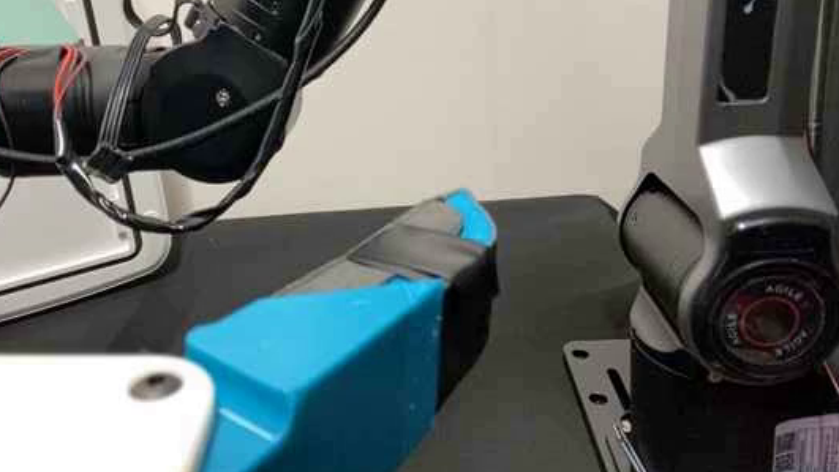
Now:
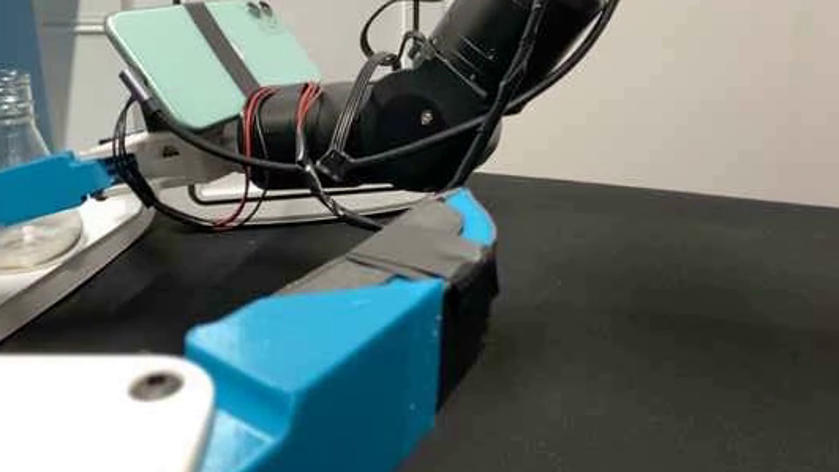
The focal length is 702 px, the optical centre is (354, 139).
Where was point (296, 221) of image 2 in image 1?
[9, 319]
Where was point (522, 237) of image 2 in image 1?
[253, 287]
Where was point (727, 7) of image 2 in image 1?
[418, 28]
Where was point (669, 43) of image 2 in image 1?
[375, 68]
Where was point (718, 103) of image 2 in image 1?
[429, 117]
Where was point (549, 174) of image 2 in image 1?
[294, 208]
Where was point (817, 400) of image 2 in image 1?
[482, 414]
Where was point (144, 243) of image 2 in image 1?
out of view
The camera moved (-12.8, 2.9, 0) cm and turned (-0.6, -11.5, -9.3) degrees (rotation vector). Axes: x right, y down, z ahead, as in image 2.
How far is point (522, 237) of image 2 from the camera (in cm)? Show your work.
In image 1: (253, 287)
Lens distortion: small
With the camera's turn undone = (253, 287) rotated by (0.6, 11.5, 9.3) degrees = (372, 271)
Shift in x = 372 - 522 = -150 px
Pixels from centre = 372 - 354 = 18 px
Depth = (focal length × move right - pixels from centre × move ahead) / shift = (702 × (-12.8) - 18 × 0) / (-150) = (-8985.6 - 0) / (-150) = -8985.6 / (-150) = 59.9 cm
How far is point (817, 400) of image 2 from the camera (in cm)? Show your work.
In image 1: (482, 414)
Lens distortion: too large to triangulate
Depth ≈ 40.3 cm
